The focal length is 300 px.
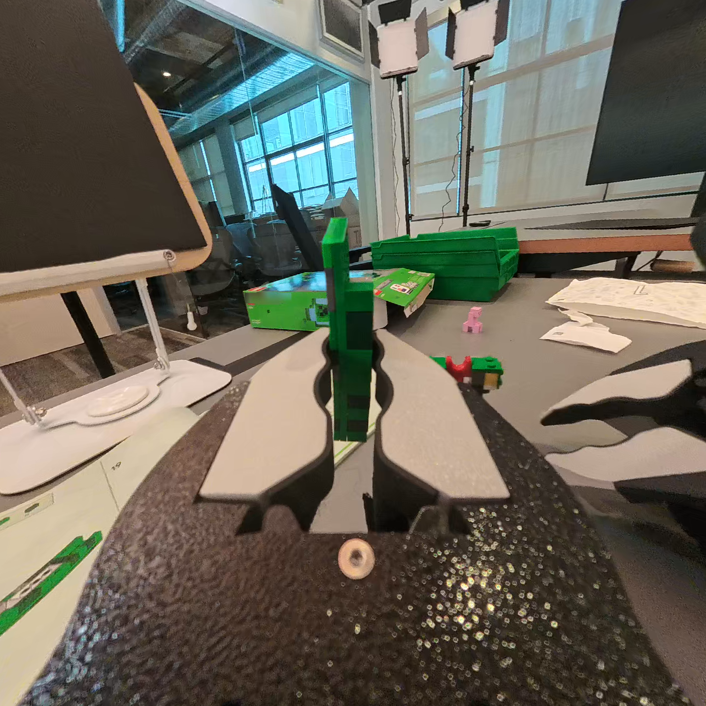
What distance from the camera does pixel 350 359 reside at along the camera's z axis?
0.117 m

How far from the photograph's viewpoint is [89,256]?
304mm

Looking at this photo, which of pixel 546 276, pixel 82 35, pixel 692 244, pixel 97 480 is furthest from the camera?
pixel 546 276

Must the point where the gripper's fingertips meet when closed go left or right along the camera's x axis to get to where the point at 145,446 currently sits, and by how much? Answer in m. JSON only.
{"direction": "left", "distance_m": 0.185}

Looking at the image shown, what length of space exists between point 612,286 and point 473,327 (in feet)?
0.906

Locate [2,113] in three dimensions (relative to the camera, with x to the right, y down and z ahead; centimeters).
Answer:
(-31.9, -21.7, 26.9)

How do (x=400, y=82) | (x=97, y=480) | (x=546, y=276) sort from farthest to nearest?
(x=400, y=82) → (x=546, y=276) → (x=97, y=480)

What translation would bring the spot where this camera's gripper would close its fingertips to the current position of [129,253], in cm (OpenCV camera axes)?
(-24.7, -10.1, 18.3)

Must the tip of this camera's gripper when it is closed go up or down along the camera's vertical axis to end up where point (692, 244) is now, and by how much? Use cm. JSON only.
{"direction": "up", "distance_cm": 3.1}

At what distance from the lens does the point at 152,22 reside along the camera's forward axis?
2.884 m

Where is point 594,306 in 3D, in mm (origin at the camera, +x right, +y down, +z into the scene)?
(390, -76, 479)

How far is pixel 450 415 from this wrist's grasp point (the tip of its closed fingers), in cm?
7.2

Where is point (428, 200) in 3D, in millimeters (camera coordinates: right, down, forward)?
(1068, -2158, 4185)

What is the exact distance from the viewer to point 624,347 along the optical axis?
0.372 metres

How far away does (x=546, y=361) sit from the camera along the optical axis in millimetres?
365

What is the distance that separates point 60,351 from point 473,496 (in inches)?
156.62

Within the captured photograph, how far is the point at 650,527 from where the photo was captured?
174 mm

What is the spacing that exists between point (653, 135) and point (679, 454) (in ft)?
9.396

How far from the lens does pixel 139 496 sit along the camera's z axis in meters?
0.062

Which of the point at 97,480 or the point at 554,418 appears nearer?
the point at 554,418

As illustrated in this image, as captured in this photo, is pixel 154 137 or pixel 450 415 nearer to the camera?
pixel 450 415

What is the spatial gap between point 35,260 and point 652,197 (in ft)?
14.435

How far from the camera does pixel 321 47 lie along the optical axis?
3036mm

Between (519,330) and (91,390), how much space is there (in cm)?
63.6

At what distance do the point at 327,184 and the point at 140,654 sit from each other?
562.9 centimetres

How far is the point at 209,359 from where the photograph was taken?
48.0cm
